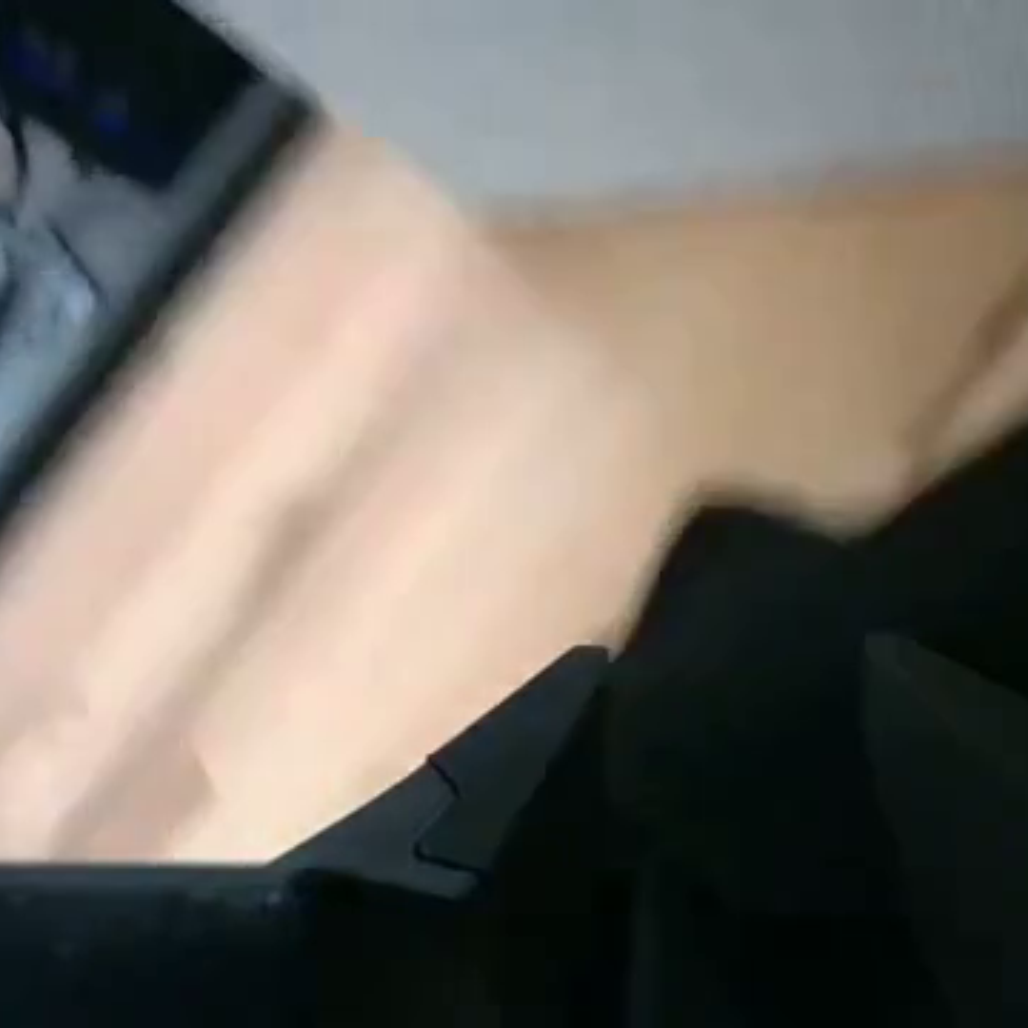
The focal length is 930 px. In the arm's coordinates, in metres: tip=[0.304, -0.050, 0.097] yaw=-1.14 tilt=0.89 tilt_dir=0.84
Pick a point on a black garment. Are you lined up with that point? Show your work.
Black garment: at (755, 629)
Spot straight below the gripper: (916, 806)
Error right in the image ≈ -0.018 m
Error up in the image ≈ 0.029 m
Image right, in the arm's axes = (cos(yaw), sin(yaw)) = (cos(-1.14), sin(-1.14)) = (0.418, -0.909)
Image up, in the arm's axes = (-sin(yaw), cos(yaw)) = (0.909, 0.418)
Move = error right · image right + error up · image up = -0.018 · (0.418, -0.909) + 0.029 · (0.909, 0.418) = (0.019, 0.028) m
Target = tip + move = (0.304, -0.050) + (0.019, 0.028) = (0.323, -0.022) m
Length of the move = √(0.019² + 0.028²) = 0.034 m
Lined up (within 0.02 m)? 0.034 ≥ 0.02, so no
